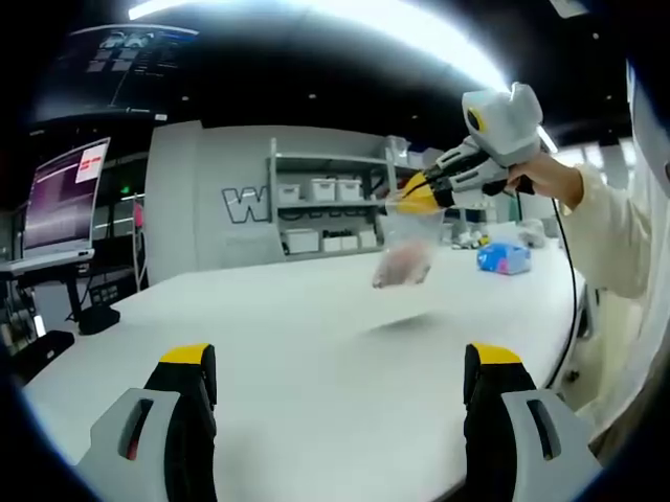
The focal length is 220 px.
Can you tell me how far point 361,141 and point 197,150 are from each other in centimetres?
260.9

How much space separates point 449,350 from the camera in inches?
6.88

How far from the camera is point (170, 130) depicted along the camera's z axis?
78.40 inches

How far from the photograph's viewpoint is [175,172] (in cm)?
208.7

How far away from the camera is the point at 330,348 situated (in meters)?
0.212

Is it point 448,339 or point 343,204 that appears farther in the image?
point 343,204

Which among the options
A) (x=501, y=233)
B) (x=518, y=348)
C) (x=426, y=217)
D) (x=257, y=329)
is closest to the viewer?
(x=518, y=348)

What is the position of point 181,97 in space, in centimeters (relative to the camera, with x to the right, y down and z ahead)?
(-192.6, -188.9, 170.5)

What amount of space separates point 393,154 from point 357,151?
26.72 inches

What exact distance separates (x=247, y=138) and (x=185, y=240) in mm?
1625

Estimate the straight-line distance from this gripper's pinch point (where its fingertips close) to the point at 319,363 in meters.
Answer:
0.079

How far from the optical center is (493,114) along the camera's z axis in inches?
5.27

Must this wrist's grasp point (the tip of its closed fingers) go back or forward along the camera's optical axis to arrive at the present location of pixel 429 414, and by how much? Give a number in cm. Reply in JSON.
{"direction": "back", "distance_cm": 2.2}

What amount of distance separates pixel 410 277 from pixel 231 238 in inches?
54.62

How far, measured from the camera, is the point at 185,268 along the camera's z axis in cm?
219.1

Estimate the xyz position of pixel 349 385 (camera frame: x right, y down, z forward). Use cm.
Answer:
(0.8, 10.2, 14.8)

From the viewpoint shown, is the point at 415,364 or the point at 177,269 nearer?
the point at 415,364

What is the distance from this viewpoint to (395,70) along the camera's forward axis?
2021 millimetres

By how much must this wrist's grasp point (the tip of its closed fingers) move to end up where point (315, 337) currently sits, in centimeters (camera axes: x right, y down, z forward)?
(-2.4, 4.8, 11.8)

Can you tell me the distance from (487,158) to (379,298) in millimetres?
282

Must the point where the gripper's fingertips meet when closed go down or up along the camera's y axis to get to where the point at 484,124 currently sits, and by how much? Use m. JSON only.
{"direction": "up", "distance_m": 0.166}

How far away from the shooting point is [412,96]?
2.551 meters

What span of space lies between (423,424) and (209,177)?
3.121m

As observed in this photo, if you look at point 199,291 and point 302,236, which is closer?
point 199,291

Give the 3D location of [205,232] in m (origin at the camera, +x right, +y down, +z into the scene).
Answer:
(-1.671, -0.240, 2.440)

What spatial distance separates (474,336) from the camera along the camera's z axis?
19.0 cm

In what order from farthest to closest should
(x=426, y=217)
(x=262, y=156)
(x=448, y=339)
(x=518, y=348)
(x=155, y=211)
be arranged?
(x=262, y=156)
(x=155, y=211)
(x=426, y=217)
(x=448, y=339)
(x=518, y=348)
